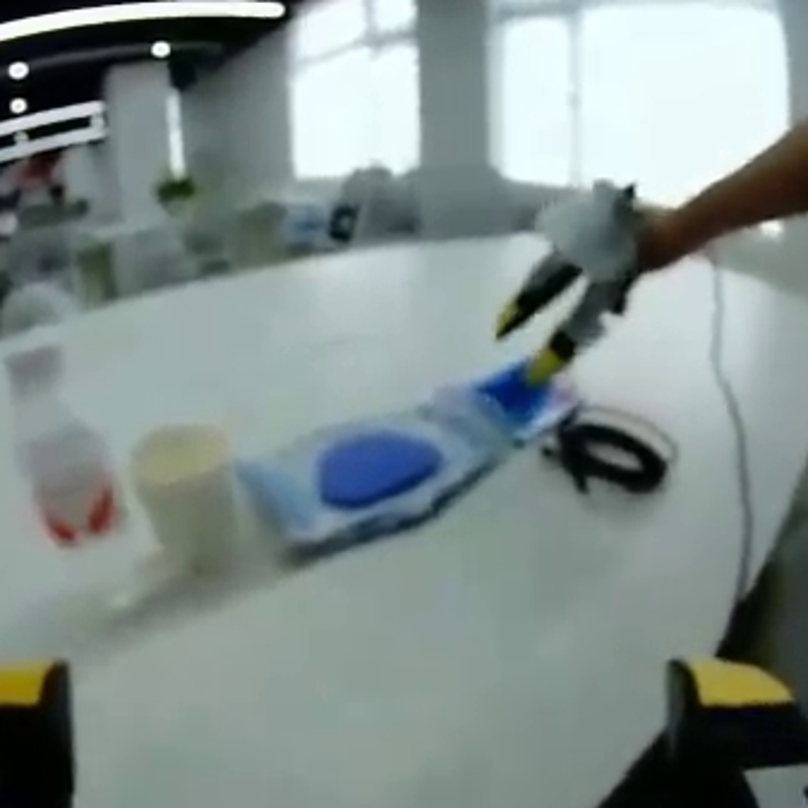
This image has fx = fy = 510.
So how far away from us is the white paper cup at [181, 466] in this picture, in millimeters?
304
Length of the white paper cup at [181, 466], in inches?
3.7
